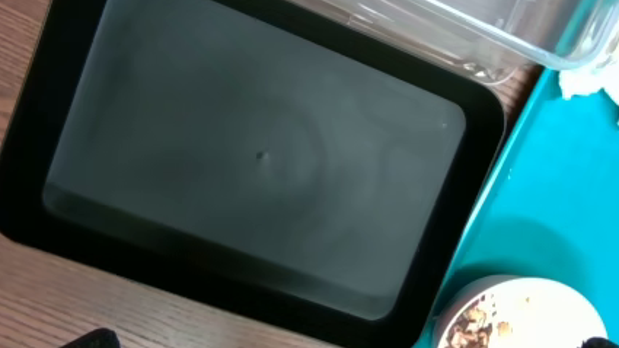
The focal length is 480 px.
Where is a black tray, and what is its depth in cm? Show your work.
Location: (248, 156)
Edges: (29, 72), (465, 220)
Apparent size = √((465 − 29)² + (220 − 72)²) = 460 px
True size ≈ 28.0 cm
Distance from the camera = focal length × true size / apparent size = 480 × 28.0 / 460 = 29.2 cm
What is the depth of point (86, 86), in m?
0.299
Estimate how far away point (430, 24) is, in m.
0.308
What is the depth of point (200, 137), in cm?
31.1
